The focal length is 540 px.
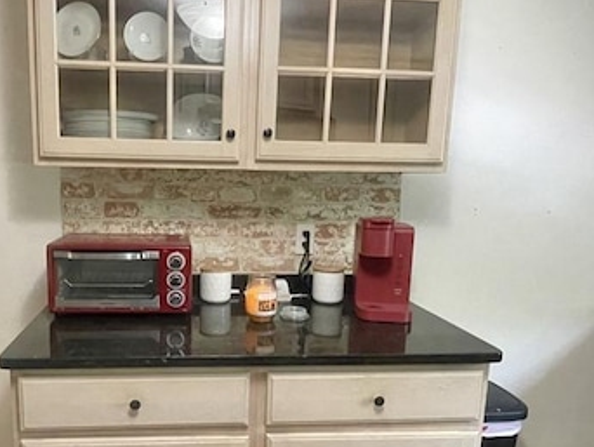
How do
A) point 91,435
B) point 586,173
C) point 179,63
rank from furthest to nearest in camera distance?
point 586,173 → point 179,63 → point 91,435

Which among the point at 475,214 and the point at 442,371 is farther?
the point at 475,214

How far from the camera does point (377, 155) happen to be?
1.70 meters

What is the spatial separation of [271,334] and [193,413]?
318 mm

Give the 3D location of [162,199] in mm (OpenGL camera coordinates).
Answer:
(-478, 83, -1869)

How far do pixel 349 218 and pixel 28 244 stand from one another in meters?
1.14

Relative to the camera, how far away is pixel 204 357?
4.23 ft

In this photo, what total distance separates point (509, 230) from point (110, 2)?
1.59m

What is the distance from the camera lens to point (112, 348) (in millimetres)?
1305

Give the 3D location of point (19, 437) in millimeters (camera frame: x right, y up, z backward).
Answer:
(-684, -529, -1225)

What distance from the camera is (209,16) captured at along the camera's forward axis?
5.13 feet

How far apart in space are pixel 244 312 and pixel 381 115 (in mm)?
734

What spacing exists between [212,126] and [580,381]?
1767 mm

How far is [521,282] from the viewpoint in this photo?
7.17 feet

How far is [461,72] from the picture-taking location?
2045 mm

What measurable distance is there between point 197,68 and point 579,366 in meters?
1.85

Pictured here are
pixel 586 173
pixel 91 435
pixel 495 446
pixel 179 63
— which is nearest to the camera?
pixel 91 435

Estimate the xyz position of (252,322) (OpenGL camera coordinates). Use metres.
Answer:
(-0.14, -0.30, -1.61)

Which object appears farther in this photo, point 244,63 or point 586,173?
point 586,173

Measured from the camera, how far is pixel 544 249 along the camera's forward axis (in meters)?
2.18

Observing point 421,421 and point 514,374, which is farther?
point 514,374

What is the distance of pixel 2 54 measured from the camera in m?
1.70

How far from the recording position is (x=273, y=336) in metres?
1.50
